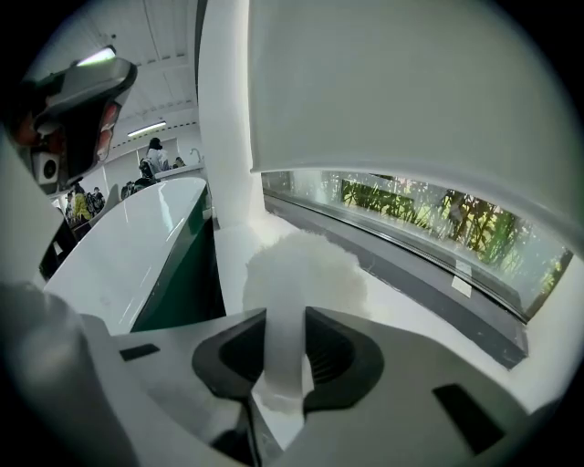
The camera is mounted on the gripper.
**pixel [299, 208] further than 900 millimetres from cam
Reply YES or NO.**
NO

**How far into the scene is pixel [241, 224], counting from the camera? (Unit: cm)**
51.7

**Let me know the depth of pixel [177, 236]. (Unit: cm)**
23.1

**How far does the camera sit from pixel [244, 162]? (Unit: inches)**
18.0

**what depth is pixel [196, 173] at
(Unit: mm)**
1030

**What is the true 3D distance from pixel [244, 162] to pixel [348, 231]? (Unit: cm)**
42.8

